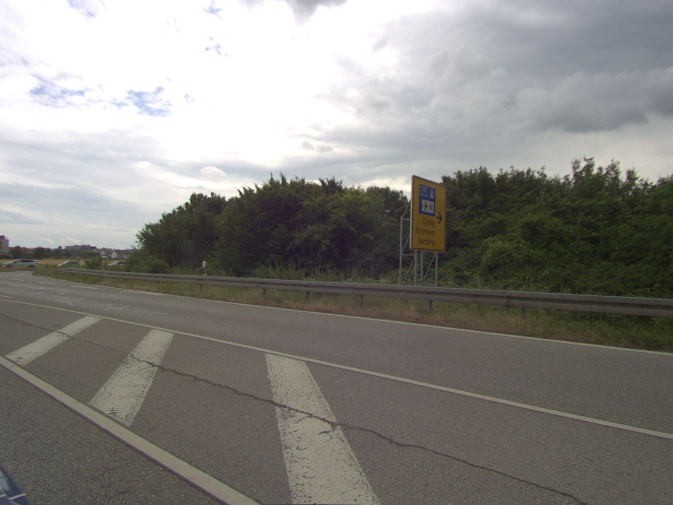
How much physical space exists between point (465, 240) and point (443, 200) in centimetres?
793

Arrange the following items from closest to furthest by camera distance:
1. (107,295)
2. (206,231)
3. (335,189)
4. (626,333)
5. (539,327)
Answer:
(626,333) → (539,327) → (107,295) → (335,189) → (206,231)

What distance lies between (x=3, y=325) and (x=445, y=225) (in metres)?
11.7

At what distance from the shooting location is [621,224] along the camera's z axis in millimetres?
17439

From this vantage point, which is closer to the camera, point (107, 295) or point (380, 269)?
point (107, 295)

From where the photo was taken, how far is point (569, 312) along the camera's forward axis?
27.7 feet

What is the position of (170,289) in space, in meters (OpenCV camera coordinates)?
(-6.93, 1.51, 17.19)

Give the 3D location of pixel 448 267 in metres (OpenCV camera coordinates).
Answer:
(4.86, 0.62, 18.54)

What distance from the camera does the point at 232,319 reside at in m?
10.0

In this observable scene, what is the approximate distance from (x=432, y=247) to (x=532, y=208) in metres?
9.94

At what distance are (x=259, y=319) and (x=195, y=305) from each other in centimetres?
379

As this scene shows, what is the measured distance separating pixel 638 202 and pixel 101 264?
3530 centimetres

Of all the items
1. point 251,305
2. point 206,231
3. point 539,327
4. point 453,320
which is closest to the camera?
point 539,327

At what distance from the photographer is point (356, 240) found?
23325 mm

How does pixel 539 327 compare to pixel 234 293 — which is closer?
pixel 539 327

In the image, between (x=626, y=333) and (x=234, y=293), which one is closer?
(x=626, y=333)

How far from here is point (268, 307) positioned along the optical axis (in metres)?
12.4

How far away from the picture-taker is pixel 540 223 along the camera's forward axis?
18.3 metres

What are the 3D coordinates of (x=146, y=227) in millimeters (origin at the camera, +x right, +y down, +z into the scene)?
(-15277, -1918, 33012)

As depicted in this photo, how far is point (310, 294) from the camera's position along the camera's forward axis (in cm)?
1265

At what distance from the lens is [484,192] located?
2280cm

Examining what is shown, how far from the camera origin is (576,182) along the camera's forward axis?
21878 millimetres

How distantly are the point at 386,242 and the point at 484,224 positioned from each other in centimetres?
529
